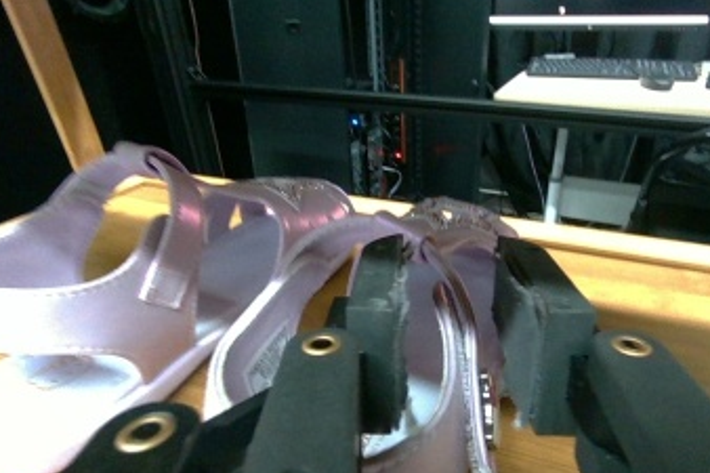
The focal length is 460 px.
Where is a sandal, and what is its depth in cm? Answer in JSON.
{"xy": [106, 337], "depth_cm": 12.4}
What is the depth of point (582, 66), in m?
1.299
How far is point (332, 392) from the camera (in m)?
0.061
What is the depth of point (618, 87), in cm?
114.0
